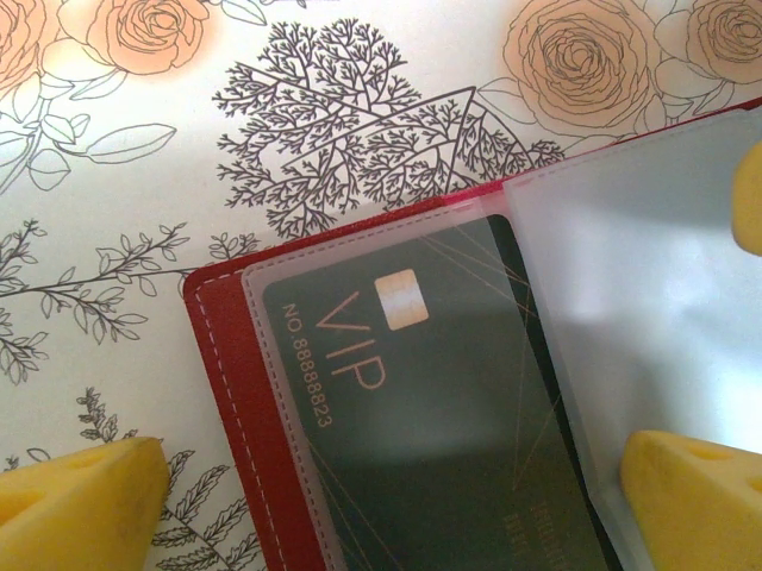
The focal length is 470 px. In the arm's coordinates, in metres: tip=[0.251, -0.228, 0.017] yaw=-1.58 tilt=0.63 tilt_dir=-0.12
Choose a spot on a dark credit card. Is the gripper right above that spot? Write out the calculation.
Dark credit card: pixel (417, 440)
Spot straight below the gripper: (393, 455)
Gap right in the picture ≈ 0.005 m
Gap up in the picture ≈ 0.004 m
Picture right, in the arm's axes = (cos(yaw), sin(yaw)) = (cos(-1.58), sin(-1.58)) = (-0.009, -1.000)
Picture up, in the arm's axes = (-sin(yaw), cos(yaw)) = (1.000, -0.009)
Move = gap right * picture right + gap up * picture up = 0.005 * (-0.009, -1.000) + 0.004 * (1.000, -0.009) = (0.004, -0.005) m
Goal = tip + move = (0.251, -0.228) + (0.004, -0.005) = (0.255, -0.233) m
Length of the move = sqrt(0.004^2 + (-0.005)^2) = 0.006 m
Lined up (within 0.02 m)? 0.006 < 0.02, so yes
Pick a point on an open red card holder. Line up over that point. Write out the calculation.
Open red card holder: pixel (232, 393)
Spot straight below the gripper: (393, 455)
Gap right in the picture ≈ -0.032 m
Gap up in the picture ≈ 0.013 m
Picture right, in the arm's axes = (cos(yaw), sin(yaw)) = (cos(-1.58), sin(-1.58)) = (-0.009, -1.000)
Picture up, in the arm's axes = (-sin(yaw), cos(yaw)) = (1.000, -0.009)
Move = gap right * picture right + gap up * picture up = -0.032 * (-0.009, -1.000) + 0.013 * (1.000, -0.009) = (0.013, 0.032) m
Goal = tip + move = (0.251, -0.228) + (0.013, 0.032) = (0.264, -0.196) m
Length of the move = sqrt(0.013^2 + 0.032^2) = 0.035 m
Lined up before moving (within 0.02 m)? 0.035 >= 0.02, so no
